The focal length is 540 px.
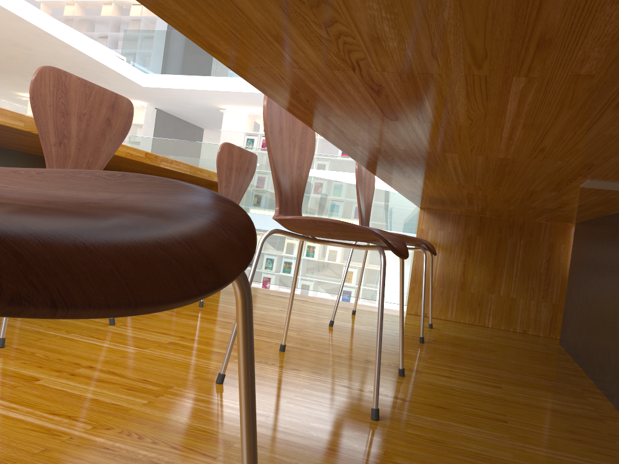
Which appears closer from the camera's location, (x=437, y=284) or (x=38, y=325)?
(x=38, y=325)

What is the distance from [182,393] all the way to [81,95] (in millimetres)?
830

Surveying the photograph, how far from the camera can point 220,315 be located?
2.08m

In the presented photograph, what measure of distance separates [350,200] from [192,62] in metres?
6.61

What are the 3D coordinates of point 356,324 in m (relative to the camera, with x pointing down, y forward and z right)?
(0.39, 2.26, 0.20)

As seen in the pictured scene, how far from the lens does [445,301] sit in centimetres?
276

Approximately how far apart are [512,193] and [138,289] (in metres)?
1.51

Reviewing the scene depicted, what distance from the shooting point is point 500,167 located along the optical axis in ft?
3.70

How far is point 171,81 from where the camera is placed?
8647 millimetres

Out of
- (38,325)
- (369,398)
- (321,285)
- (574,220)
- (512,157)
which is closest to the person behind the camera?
(512,157)

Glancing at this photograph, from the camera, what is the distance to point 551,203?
1710 mm

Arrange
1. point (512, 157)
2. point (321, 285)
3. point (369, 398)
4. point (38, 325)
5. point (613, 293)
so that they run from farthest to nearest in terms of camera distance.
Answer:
point (321, 285) > point (613, 293) > point (38, 325) > point (369, 398) > point (512, 157)

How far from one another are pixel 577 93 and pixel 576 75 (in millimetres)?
65

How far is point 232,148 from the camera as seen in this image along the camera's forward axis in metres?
2.29

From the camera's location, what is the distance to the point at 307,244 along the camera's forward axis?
3007 mm

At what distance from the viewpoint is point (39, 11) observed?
688cm

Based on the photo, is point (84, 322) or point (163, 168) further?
point (163, 168)

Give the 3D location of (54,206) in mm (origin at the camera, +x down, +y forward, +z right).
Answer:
(-16, 337, -160)

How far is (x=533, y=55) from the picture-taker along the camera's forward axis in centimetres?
48

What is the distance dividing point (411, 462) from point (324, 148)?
422 inches

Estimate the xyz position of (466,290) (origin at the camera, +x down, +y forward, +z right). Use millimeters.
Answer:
(297, 2732, 803)

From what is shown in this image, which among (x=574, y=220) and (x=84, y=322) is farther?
(x=574, y=220)

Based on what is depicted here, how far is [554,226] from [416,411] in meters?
1.76
